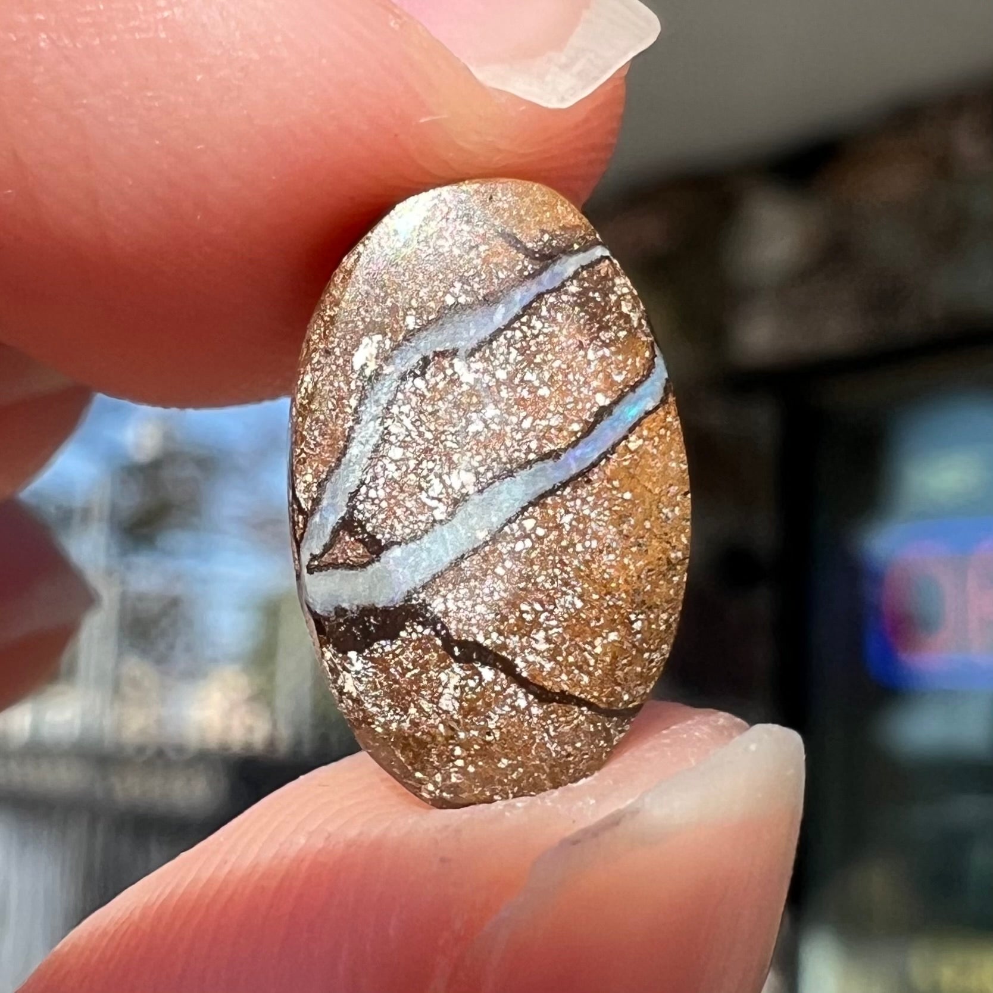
Whats the length of the boulder opal stone at x=490, y=493
(in mm)
18 mm
Quick one: is the boulder opal stone at x=490, y=493 under 30 mm wide?
yes
Please tell me the depth of the boulder opal stone at x=490, y=493 as seen from the camera. (in mm)
44 mm
